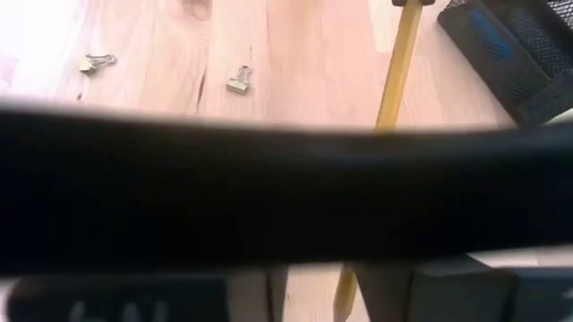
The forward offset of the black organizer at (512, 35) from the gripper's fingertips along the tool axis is 146 millimetres.
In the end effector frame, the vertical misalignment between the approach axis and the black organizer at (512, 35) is 67 millimetres up.
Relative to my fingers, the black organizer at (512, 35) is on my right.
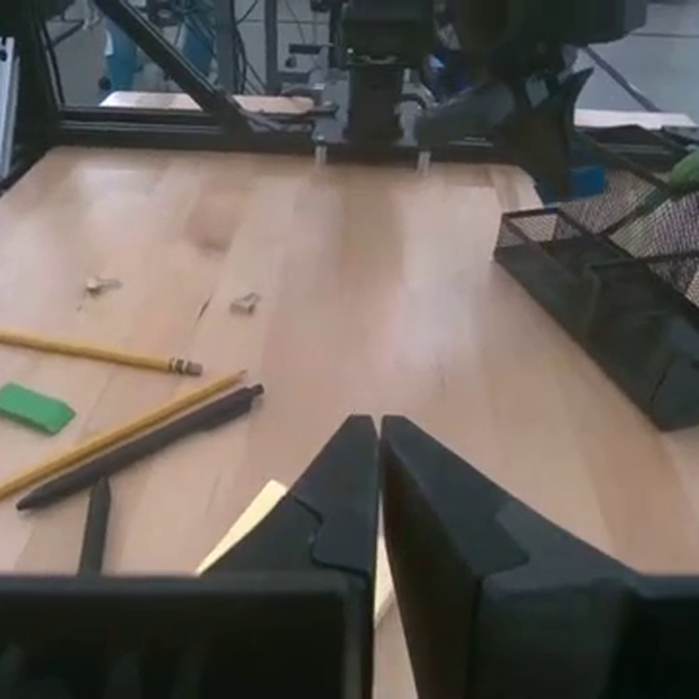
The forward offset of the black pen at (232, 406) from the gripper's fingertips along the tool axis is 232 millimetres.
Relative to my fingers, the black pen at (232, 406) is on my left.
